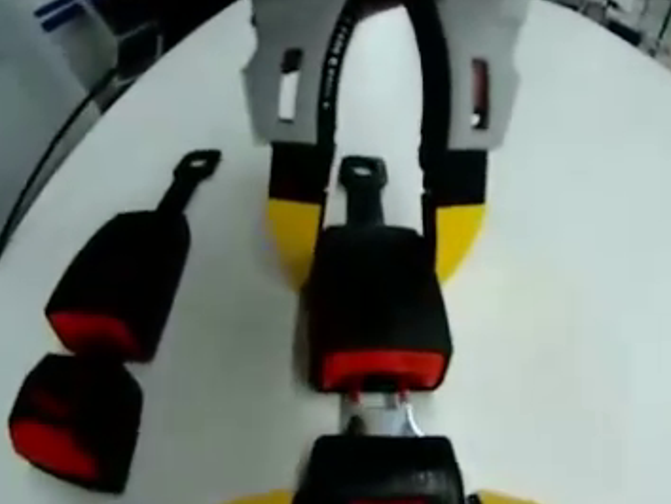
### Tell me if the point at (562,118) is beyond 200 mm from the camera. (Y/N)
Y

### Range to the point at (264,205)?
225 mm

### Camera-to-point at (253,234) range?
209 mm

